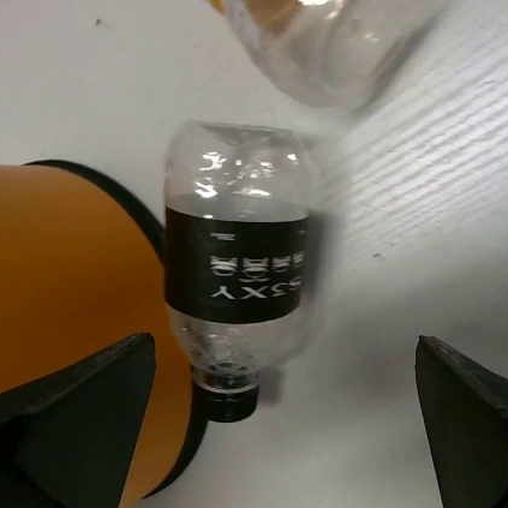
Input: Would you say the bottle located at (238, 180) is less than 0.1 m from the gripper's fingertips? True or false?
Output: true
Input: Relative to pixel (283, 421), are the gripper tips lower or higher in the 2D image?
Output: higher
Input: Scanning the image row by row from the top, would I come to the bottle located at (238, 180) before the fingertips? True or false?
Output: true
